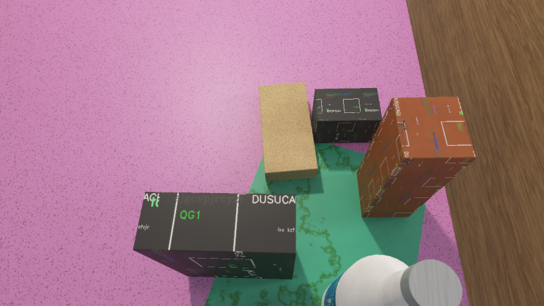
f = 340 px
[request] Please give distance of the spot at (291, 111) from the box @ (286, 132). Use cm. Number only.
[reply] 4.2
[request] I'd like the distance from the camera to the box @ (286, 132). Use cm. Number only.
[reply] 55.2
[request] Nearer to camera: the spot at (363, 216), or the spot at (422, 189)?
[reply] spot at (422, 189)
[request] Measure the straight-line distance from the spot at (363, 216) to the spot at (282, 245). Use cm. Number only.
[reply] 24.4
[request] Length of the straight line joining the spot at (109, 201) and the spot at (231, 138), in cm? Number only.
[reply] 22.2
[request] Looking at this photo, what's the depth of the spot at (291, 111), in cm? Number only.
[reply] 57.0
